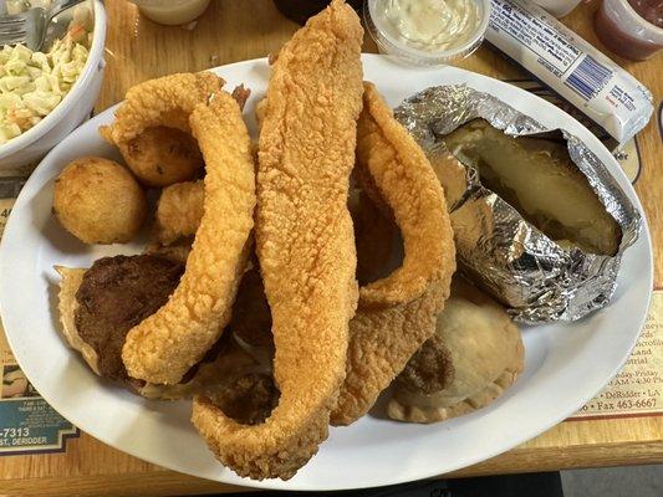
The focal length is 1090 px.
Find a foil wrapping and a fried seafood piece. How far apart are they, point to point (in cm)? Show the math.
Foil wrapping: pixel (506, 231), depth ≈ 48.9 cm
Fried seafood piece: pixel (419, 270), depth ≈ 47.6 cm
Difference across the image ≈ 4.4 cm
Depth difference = 48.9 - 47.6 = 1.3 cm
Straight-line distance = √(difference across the image² + depth difference²) = √(4.4² + 1.3²) = 4.6 cm
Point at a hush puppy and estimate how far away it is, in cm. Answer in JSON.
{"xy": [98, 201], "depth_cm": 50.6}
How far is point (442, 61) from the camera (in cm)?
54.8
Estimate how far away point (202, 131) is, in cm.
48.8
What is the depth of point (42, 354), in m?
0.504
